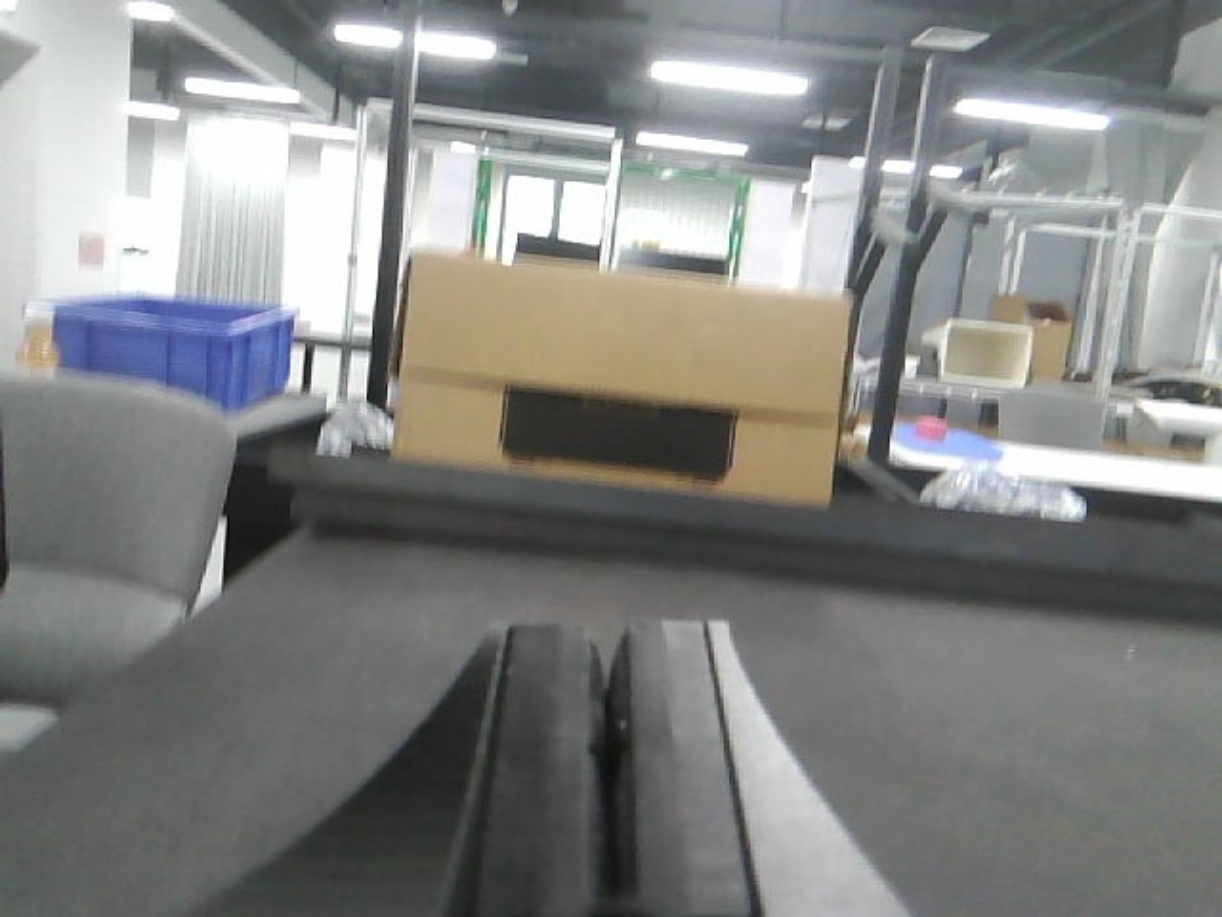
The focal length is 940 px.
What is the longest measurement of the cardboard box @ [669, 383]?

45cm

Not the length, the width: how wide is the cardboard box @ [669, 383]?

21cm

I want to know how far the plastic bag @ [978, 488] is from the camera.

175cm

What distance separates the blue crate @ [222, 352] from the camera?

150cm

Report the depth value at the cardboard box @ [669, 383].

96cm

